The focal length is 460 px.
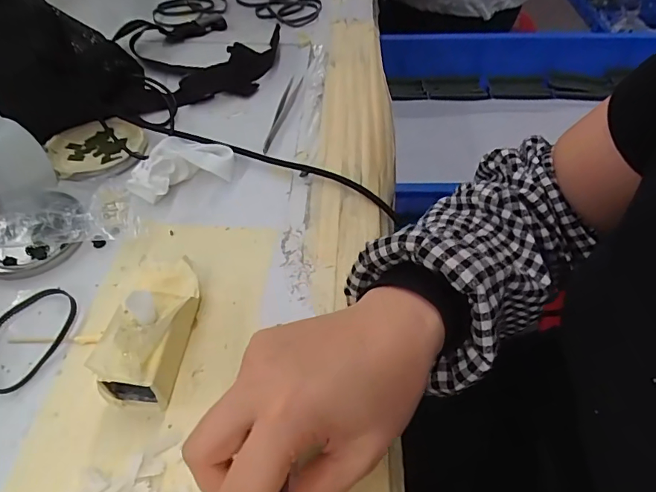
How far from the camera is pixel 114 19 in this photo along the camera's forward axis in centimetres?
85.9

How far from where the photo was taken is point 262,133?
1.523 ft

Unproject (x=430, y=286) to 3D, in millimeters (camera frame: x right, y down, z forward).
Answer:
(57, 23, 259)

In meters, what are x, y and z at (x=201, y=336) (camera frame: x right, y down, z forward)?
(-0.080, 0.057, 0.287)

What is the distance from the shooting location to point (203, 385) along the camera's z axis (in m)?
0.267

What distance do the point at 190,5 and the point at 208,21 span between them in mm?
56

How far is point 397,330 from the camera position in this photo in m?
0.216

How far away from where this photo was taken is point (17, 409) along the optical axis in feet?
0.835

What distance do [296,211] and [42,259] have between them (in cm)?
18.7

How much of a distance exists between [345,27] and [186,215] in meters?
0.349

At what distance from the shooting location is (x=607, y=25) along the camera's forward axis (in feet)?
7.283

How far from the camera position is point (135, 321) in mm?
254

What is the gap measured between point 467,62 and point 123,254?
0.666m

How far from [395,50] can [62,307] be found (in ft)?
2.022

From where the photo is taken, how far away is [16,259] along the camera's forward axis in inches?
12.72

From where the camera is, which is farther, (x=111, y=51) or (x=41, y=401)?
(x=111, y=51)

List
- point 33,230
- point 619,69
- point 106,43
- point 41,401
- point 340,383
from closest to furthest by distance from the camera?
point 340,383, point 41,401, point 33,230, point 106,43, point 619,69

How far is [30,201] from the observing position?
349 mm

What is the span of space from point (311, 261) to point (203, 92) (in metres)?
0.236

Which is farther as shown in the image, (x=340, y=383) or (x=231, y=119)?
(x=231, y=119)

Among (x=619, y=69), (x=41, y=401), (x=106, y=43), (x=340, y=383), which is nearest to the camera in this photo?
(x=340, y=383)

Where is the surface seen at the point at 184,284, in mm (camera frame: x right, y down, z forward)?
(-85, 23, 271)

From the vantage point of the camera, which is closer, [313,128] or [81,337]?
[81,337]
